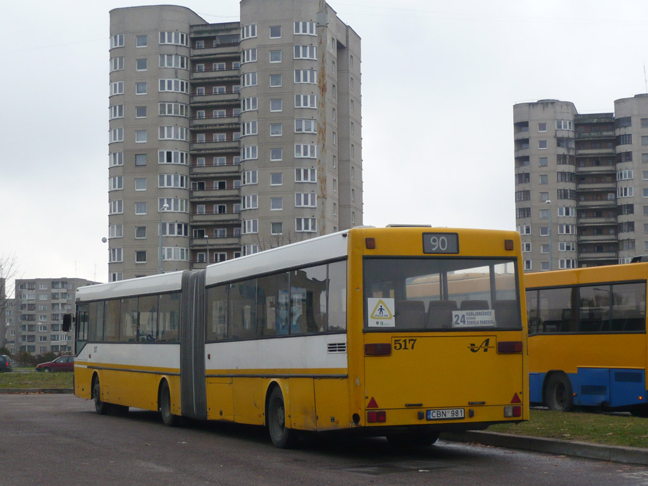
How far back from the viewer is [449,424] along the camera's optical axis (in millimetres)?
12586

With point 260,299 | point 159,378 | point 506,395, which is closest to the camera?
point 506,395

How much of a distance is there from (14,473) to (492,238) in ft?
22.2

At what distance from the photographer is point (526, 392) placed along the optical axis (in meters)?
13.1

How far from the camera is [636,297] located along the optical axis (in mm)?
18078

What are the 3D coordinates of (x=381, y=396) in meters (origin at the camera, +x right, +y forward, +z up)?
(0.73, 12.25, -1.93)

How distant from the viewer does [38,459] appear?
13188 mm

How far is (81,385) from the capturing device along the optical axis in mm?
25016

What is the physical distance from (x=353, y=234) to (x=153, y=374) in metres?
9.28

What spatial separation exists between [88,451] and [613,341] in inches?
394

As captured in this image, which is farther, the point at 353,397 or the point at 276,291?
the point at 276,291

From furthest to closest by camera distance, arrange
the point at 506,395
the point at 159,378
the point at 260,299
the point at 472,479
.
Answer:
the point at 159,378, the point at 260,299, the point at 506,395, the point at 472,479

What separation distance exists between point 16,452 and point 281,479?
5292mm

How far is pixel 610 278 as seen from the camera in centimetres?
1883

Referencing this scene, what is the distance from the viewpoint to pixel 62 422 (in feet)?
68.1

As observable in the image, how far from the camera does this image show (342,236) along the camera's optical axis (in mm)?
12734

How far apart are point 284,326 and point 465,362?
3.02m

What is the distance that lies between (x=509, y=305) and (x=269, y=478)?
13.6ft

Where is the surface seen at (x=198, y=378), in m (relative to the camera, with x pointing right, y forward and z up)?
(-2.33, 18.11, -2.51)

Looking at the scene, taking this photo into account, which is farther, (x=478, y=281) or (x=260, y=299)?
(x=260, y=299)

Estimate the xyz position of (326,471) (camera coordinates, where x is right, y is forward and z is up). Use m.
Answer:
(0.03, 11.66, -2.73)

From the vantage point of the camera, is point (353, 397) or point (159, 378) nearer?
point (353, 397)

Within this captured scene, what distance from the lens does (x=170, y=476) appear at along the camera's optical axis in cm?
1115
